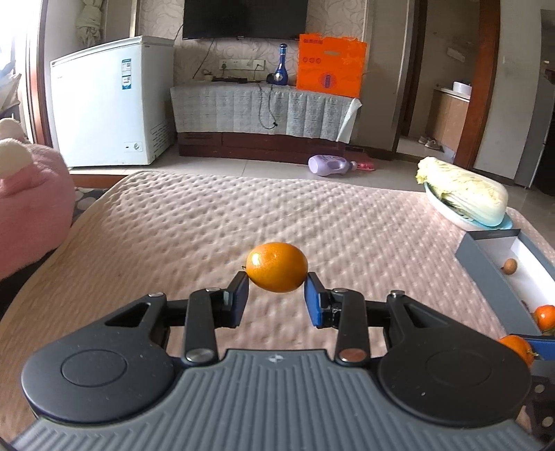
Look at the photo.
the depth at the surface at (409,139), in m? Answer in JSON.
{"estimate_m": 2.87}
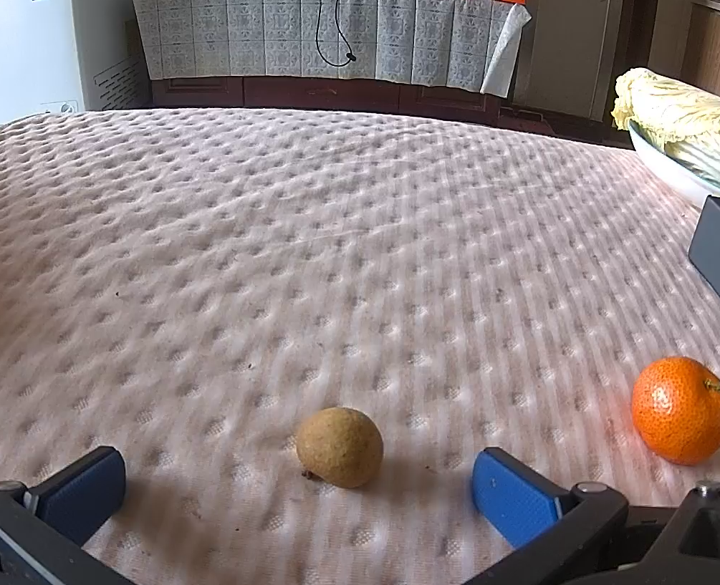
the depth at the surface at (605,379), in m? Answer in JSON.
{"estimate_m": 0.20}
